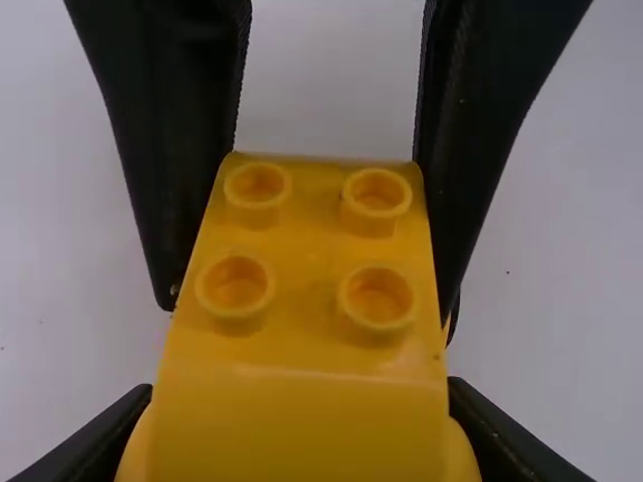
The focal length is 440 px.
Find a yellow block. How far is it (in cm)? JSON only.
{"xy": [299, 399], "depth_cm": 5.5}
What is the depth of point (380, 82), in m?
0.184
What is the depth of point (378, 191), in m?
0.070
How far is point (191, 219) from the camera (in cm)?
7.4
